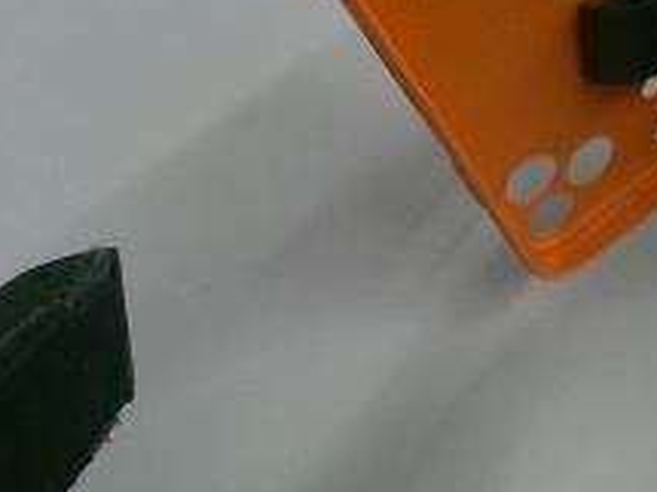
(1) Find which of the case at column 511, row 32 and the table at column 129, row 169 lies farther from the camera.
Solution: The table is further away.
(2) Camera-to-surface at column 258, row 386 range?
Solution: About 20.3 centimetres from the camera.
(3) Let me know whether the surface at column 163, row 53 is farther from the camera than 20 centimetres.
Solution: yes
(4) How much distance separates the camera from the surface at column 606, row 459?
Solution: Roughly 19.8 centimetres.
